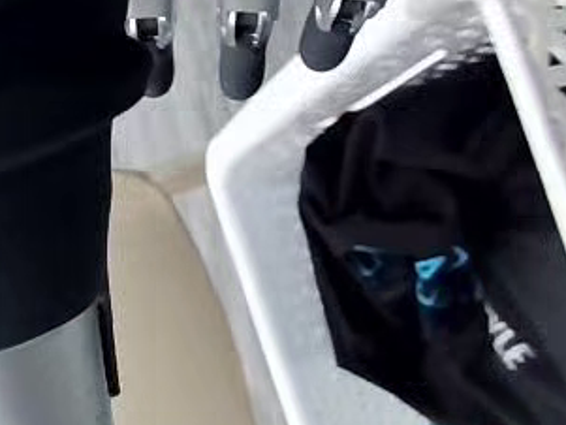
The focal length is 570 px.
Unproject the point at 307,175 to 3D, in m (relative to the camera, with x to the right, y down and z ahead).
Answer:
(0.013, -0.021, 0.340)

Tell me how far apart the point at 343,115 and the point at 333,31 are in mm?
162

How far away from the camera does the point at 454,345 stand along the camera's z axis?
1.170 ft

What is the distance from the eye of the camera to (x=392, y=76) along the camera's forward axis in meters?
0.281

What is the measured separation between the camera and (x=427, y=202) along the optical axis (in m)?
0.299

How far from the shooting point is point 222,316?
0.498m

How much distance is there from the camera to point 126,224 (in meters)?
0.449

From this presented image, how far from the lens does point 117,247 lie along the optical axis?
0.453 meters

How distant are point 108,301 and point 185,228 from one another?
0.407 metres

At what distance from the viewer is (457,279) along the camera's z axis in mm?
327

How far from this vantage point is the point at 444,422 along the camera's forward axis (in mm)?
372

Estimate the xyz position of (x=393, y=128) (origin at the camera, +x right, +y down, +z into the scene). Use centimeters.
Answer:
(5.0, -4.0, 29.3)

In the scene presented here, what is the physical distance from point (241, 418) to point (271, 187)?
234 millimetres

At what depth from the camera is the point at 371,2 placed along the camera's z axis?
0.151 m

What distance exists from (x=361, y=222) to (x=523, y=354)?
0.105 meters

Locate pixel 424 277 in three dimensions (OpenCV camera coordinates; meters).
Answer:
(0.071, 0.034, 0.324)

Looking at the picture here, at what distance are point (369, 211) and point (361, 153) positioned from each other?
0.101 ft
